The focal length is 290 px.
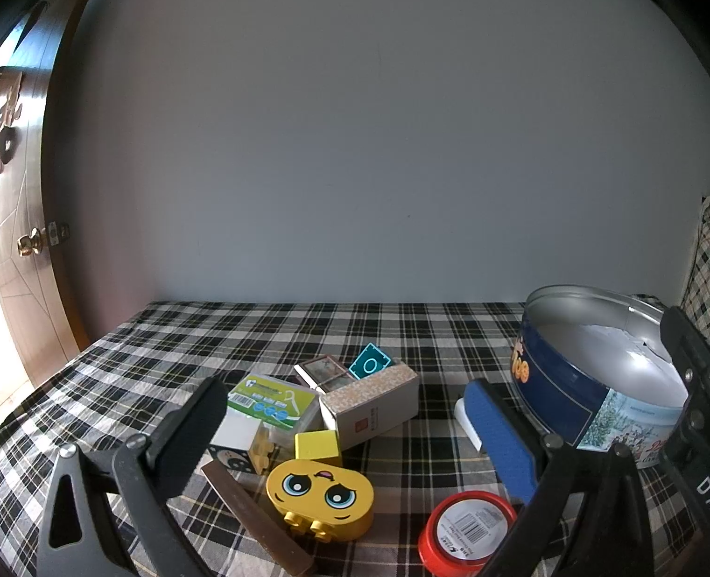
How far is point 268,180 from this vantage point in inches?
15.79

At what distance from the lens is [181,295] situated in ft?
1.576

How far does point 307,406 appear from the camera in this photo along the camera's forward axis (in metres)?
0.198

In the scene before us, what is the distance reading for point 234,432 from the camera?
0.164 m

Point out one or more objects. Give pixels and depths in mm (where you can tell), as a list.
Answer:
- beige carton (371, 409): 188 mm
- green-labelled floss box (271, 397): 207 mm
- brown bar (255, 521): 107 mm
- red-lidded jar (467, 532)
- checked tablecloth (399, 325): 373 mm

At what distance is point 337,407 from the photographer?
0.179 meters

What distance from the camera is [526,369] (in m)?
0.219

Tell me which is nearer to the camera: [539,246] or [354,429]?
[354,429]

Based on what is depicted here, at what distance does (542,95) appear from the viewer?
0.985 ft

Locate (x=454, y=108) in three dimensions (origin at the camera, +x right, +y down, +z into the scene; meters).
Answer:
(0.145, -0.261, 0.335)

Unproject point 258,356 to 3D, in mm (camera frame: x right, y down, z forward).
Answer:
(-111, 78, 310)

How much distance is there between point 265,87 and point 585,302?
1.873ft

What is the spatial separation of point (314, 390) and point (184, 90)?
1.740 ft

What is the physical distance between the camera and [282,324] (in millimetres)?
386

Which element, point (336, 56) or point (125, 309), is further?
point (125, 309)

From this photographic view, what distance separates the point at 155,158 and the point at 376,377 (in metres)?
0.532

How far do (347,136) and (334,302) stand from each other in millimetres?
256

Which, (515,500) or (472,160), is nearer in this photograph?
(515,500)
